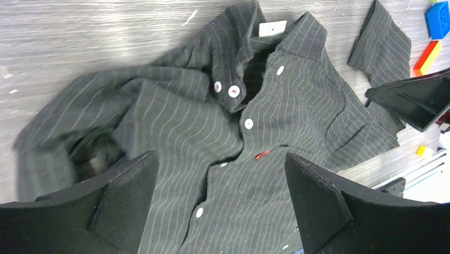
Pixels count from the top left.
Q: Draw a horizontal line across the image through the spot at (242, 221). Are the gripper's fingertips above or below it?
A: above
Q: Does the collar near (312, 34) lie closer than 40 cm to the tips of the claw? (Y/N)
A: Y
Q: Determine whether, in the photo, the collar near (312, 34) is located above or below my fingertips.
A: above
